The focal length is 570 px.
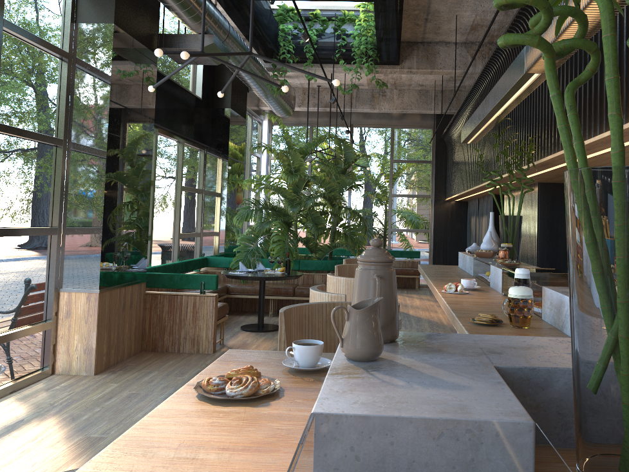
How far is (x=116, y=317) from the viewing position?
19.4 feet

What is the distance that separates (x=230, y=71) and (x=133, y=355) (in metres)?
5.03

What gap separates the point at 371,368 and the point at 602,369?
399mm

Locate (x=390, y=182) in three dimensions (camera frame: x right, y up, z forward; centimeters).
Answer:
(178, 125, 1326)

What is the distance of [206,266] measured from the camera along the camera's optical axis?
9.37m

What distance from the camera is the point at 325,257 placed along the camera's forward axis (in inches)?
407

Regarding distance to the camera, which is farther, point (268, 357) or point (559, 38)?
point (559, 38)

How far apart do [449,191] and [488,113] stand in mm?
8473

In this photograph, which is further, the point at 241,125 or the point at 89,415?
the point at 241,125

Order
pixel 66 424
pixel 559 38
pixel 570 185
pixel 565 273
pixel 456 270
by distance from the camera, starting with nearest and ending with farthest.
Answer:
pixel 570 185, pixel 559 38, pixel 565 273, pixel 66 424, pixel 456 270

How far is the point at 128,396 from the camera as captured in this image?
4.92 meters

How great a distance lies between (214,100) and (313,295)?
7166mm

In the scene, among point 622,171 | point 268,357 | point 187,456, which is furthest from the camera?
point 268,357

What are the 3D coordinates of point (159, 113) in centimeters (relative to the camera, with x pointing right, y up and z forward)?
(-196, 156, 735)

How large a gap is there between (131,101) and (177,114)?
2.05 meters

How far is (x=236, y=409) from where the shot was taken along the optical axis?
132 centimetres

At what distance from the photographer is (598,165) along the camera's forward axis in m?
4.72

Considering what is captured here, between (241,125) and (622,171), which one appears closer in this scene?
(622,171)

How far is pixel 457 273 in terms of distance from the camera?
4.95 metres

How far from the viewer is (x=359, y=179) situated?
1341 cm

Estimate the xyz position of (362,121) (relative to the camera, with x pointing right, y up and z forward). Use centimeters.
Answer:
(112, 270, 1328)

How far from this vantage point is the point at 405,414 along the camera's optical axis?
825 mm

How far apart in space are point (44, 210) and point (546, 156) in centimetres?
444
